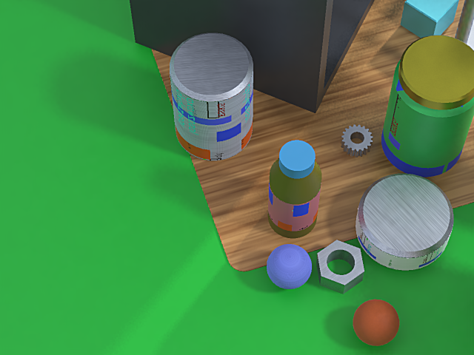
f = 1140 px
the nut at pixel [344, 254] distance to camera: 102 centimetres
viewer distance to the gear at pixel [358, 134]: 108 centimetres
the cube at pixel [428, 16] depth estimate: 111 centimetres
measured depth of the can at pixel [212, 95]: 98 centimetres
